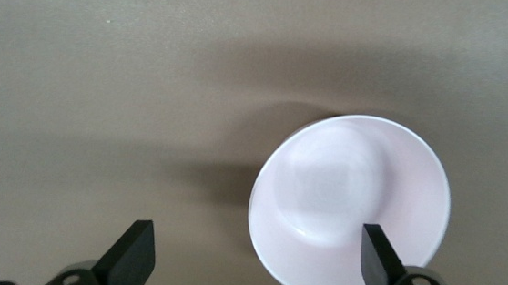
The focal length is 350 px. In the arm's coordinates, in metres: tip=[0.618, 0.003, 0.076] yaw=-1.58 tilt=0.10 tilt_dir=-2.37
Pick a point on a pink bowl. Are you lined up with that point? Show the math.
Pink bowl: pixel (348, 204)
Spot straight below the gripper: (257, 181)
Gap right in the image ≈ 0.063 m
Gap up in the image ≈ -0.018 m
Image right, in the arm's axes = (cos(yaw), sin(yaw)) = (cos(-1.58), sin(-1.58)) = (-0.009, -1.000)
Image up, in the arm's axes = (-sin(yaw), cos(yaw)) = (1.000, -0.009)
Move = gap right · image right + gap up · image up = 0.063 · (-0.009, -1.000) + (-0.018) · (1.000, -0.009) = (-0.019, -0.063) m
New position = tip + move = (0.618, 0.003) + (-0.019, -0.063) = (0.599, -0.060) m
Distance to move = √((-0.019)² + (-0.063)²) = 0.066 m
Lined up (within 0.02 m)? 0.066 ≥ 0.02, so no
